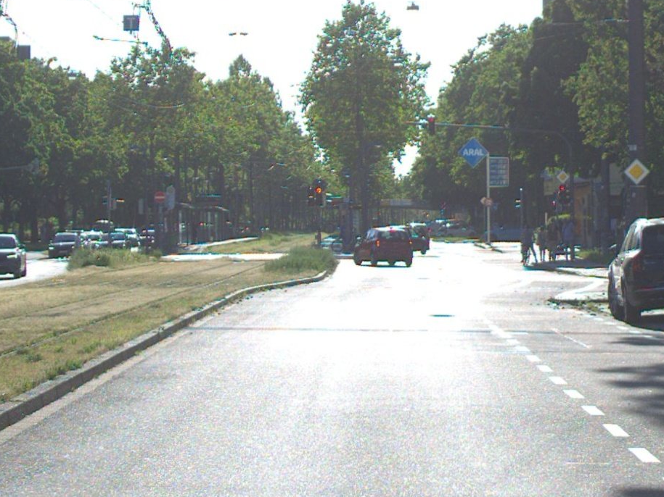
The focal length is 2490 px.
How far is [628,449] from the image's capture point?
1783 cm

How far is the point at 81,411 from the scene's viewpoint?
68.9 feet

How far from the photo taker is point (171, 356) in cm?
2963

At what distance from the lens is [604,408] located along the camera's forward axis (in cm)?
2155

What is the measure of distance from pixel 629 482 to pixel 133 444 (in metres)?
3.99

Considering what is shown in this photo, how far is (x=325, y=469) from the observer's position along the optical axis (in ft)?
53.0

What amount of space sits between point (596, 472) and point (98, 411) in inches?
234

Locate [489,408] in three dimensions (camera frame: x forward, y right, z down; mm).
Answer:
(21403, 1356, 1368)

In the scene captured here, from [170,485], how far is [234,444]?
2629 mm

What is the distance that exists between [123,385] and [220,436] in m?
5.61

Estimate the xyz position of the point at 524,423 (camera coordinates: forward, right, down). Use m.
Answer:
(19.84, 1.54, 1.39)

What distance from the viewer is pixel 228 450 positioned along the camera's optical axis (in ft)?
57.0

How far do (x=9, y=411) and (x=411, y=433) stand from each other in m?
3.08

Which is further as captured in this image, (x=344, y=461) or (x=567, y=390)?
(x=567, y=390)

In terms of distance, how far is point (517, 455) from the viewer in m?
17.2

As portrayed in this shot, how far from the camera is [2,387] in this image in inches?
863

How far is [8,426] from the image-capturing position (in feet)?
58.9

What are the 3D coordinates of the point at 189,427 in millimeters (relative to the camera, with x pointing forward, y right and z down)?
(19363, -1110, 1384)

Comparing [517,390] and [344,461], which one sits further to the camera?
[517,390]

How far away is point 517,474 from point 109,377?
9.13 metres
